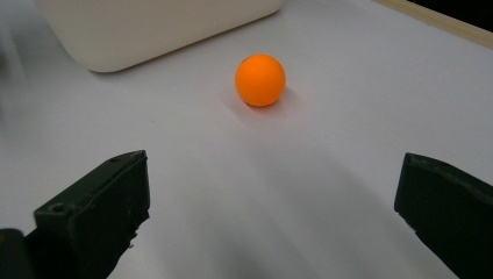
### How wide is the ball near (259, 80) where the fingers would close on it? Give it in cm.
about 3.8 centimeters

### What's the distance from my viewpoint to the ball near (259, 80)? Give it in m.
about 0.185 meters

